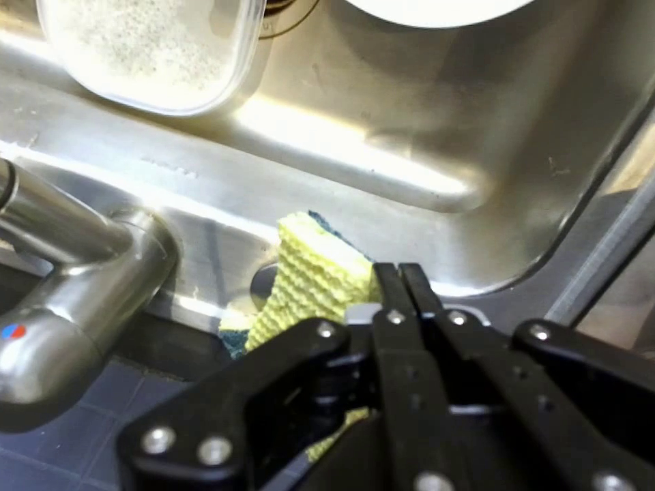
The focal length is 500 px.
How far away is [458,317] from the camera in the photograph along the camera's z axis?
129 millimetres

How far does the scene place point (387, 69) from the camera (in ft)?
1.23

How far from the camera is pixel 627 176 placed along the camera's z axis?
0.26 metres

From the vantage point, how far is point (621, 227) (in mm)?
268

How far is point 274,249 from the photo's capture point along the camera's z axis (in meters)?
0.32

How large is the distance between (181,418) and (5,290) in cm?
35.8

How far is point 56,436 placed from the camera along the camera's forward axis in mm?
330

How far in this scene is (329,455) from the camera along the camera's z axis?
85 millimetres

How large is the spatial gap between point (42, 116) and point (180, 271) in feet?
0.48

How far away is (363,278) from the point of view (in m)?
0.17

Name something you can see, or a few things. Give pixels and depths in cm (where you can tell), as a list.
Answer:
- white dish (438, 9)
- translucent plastic tub (152, 55): 34.2 cm
- brushed-steel faucet (69, 327): 23.3 cm
- stainless-steel sink (431, 122): 38.3 cm

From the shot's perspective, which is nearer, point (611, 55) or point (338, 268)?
point (338, 268)

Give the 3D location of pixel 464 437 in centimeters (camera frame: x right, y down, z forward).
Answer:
(2.4, 3.4, 8.9)

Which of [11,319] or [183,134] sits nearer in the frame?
[11,319]

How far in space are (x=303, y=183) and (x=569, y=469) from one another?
31.1cm

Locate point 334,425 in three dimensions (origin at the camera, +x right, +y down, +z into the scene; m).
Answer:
(0.002, 0.044, 0.123)

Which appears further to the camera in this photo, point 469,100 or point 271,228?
point 469,100
